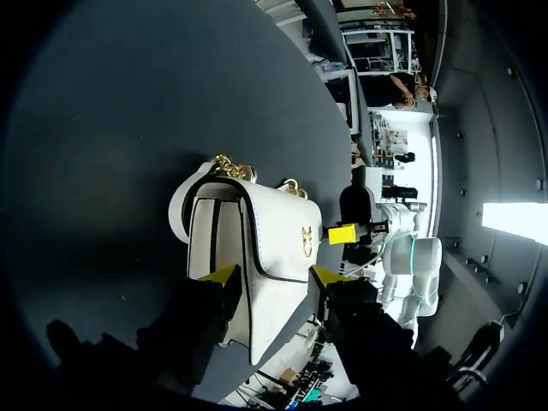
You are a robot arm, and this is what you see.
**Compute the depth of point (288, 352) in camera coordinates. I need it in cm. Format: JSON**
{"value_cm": 259.3}

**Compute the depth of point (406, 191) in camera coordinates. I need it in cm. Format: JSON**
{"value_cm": 366.0}

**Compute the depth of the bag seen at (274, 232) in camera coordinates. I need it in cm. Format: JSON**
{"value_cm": 11.8}

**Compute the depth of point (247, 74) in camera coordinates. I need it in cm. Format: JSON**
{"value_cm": 18.2}

